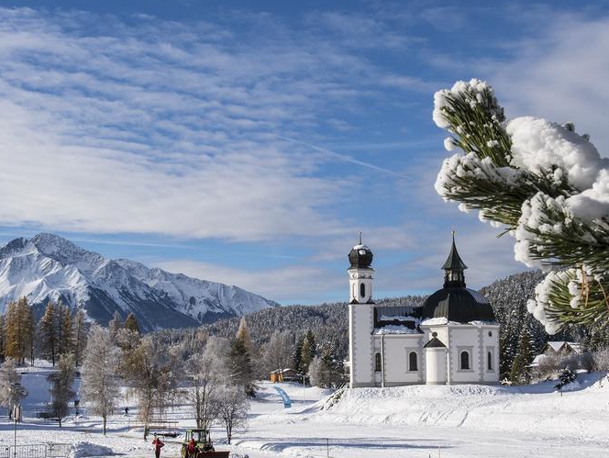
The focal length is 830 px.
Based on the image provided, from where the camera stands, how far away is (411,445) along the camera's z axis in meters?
56.5

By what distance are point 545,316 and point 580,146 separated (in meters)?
1.08

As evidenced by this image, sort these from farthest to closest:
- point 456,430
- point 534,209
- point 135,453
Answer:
point 456,430 > point 135,453 > point 534,209

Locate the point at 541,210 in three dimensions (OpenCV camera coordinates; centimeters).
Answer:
(128, -10, 442)

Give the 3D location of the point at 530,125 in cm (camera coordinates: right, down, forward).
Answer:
(136, -62, 498)

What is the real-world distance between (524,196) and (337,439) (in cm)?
6129

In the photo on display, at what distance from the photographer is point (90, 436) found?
73.6 m

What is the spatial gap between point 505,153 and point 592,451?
5047cm

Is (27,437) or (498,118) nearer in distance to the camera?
(498,118)

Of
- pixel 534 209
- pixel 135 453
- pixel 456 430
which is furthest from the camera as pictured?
pixel 456 430

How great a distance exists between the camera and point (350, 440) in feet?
206

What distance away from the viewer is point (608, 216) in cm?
448

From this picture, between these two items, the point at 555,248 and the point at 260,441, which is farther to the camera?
the point at 260,441

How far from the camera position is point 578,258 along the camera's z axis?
15.0 feet

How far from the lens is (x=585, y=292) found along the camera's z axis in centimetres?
494

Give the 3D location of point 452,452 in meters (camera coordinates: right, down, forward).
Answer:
(9.30, 14.06, 51.26)

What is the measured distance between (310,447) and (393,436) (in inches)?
394

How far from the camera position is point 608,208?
176 inches

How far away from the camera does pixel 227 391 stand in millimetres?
72422

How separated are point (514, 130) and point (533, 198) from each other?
76 cm

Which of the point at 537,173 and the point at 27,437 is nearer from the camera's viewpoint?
the point at 537,173

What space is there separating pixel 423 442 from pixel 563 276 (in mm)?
55890

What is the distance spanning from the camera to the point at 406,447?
182 ft
